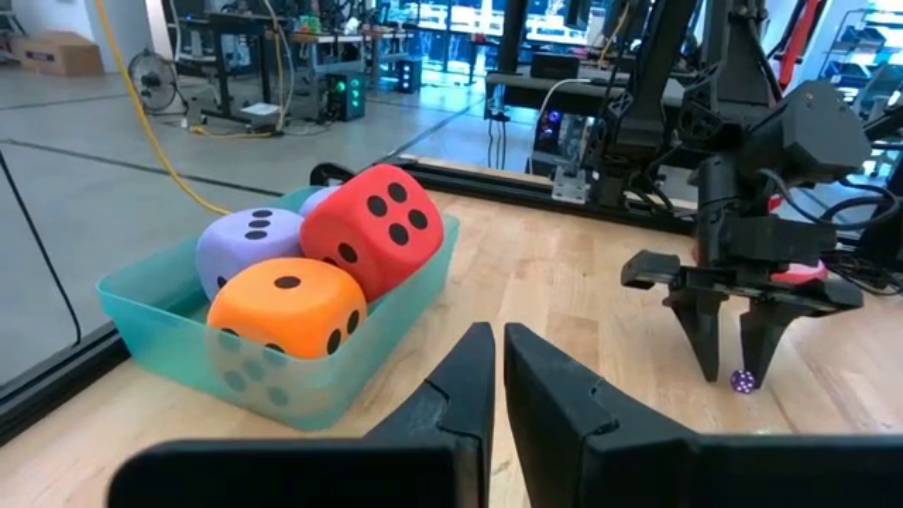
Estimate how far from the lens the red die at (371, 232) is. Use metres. 0.31 meters
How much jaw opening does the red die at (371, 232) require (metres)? 0.09 meters
